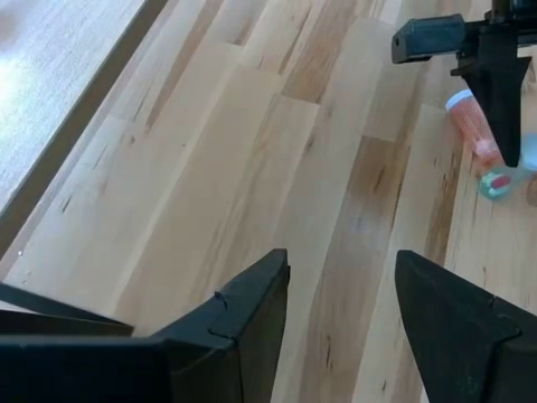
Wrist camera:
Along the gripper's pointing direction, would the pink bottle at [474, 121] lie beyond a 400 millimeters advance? nope
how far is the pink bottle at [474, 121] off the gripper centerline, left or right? right 123 millimeters
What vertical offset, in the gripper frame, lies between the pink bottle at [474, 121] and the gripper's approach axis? up 17 millimeters
